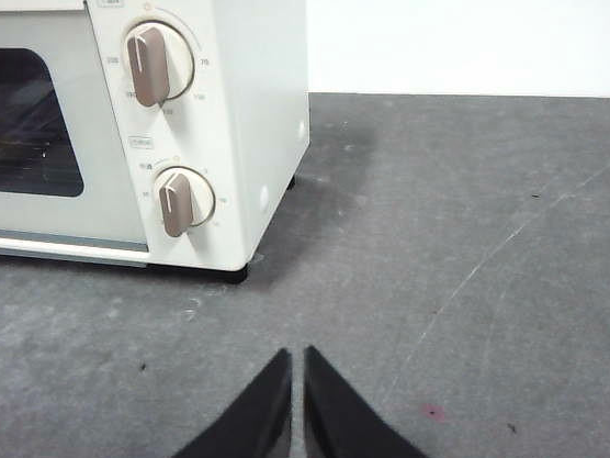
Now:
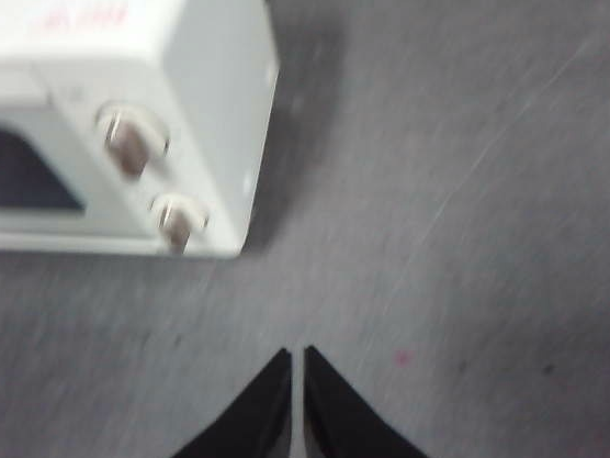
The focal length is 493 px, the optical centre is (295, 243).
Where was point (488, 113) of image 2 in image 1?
[522, 199]
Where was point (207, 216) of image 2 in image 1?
[215, 206]
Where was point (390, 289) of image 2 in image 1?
[415, 336]
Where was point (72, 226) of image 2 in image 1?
[62, 219]
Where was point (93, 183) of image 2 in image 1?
[98, 144]
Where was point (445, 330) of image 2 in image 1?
[488, 384]
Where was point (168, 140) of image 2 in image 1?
[194, 71]
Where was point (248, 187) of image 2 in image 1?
[263, 204]
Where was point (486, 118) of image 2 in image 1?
[520, 202]
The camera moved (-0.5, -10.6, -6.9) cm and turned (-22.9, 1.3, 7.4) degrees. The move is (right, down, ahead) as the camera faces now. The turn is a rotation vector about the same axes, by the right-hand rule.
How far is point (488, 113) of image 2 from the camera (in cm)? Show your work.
In image 1: (522, 199)
Lens distortion: small
With the camera's turn undone = (522, 199) rotated by (22.9, -1.3, -7.4) degrees = (517, -51)
Parallax in y = -51 - 113 = -164 px
Pixels from centre = -51 - 243 = -294 px
Depth = (focal length * move down - pixels from centre * move ahead) / parallax = (493 * (-10.6) - (-294) * (-6.9)) / (-164) = (-5225.8 - 2028.6) / (-164) = -7254.4 / (-164) = 44.2 cm
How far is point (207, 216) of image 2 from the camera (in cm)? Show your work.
In image 1: (215, 206)
Lens distortion: small
With the camera's turn undone = (215, 206) rotated by (22.9, -1.3, -7.4) degrees = (175, 3)
Parallax in y = 3 - 216 = -213 px
Pixels from centre = 3 - 243 = -240 px
Depth = (focal length * move down - pixels from centre * move ahead) / parallax = (493 * (-10.6) - (-240) * (-6.9)) / (-213) = (-5225.8 - 1656) / (-213) = -6881.8 / (-213) = 32.3 cm
